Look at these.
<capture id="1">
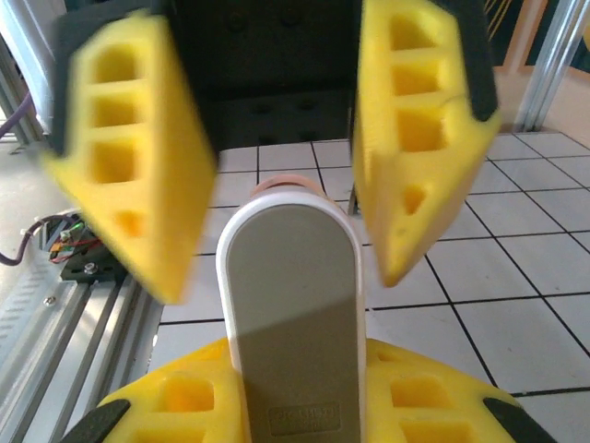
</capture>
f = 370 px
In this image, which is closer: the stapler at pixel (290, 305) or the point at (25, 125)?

The stapler at pixel (290, 305) is the nearer one.

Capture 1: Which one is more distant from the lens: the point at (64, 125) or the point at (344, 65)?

That would be the point at (344, 65).

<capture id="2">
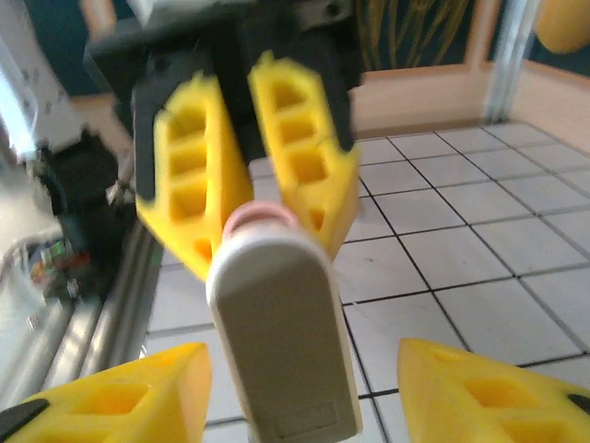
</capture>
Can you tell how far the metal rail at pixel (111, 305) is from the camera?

Approximately 0.394 metres.

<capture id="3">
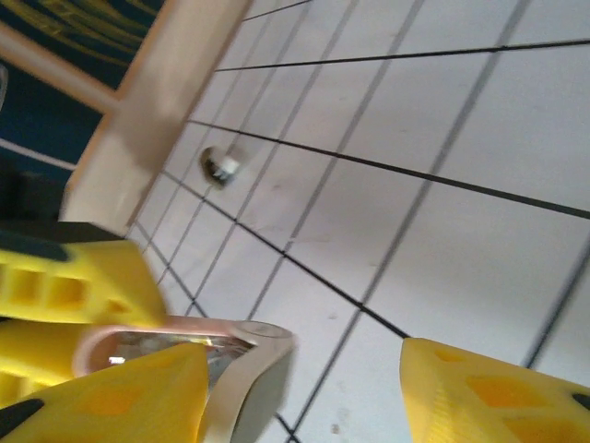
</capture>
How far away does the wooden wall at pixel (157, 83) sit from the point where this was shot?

0.663 metres or so.

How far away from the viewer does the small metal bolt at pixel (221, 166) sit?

I'd estimate 0.436 metres.

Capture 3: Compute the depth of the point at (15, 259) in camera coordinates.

Its depth is about 0.110 metres.

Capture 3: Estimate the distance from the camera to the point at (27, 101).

Close to 0.569 metres.

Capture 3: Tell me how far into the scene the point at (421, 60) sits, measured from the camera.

0.295 metres.

